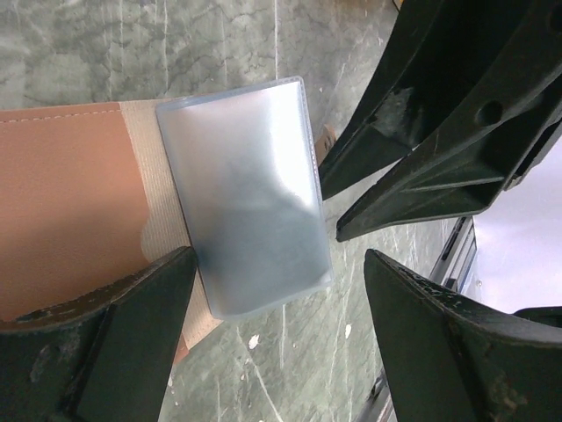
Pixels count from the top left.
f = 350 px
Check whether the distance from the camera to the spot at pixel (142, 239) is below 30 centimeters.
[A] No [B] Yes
B
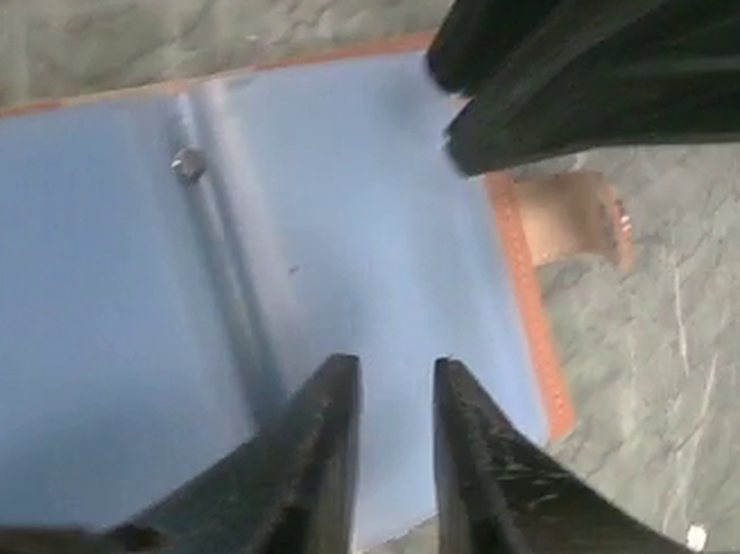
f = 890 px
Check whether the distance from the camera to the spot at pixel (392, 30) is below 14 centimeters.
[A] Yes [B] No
B
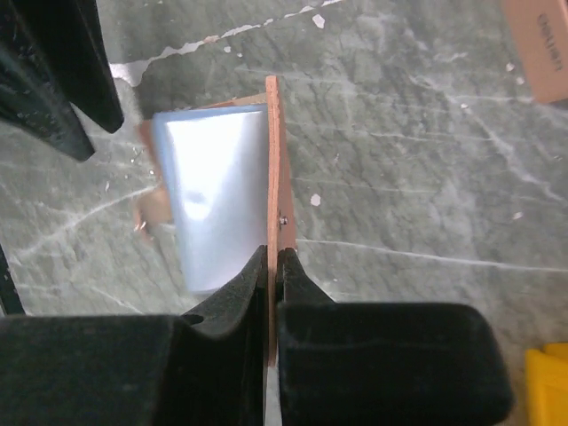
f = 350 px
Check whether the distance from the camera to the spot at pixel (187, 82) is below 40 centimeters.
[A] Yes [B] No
A
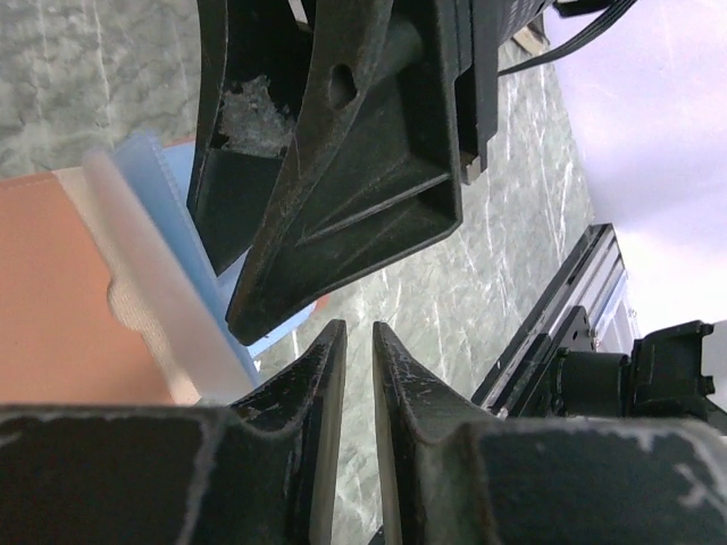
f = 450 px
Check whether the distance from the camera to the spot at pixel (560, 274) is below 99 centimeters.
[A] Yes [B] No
A
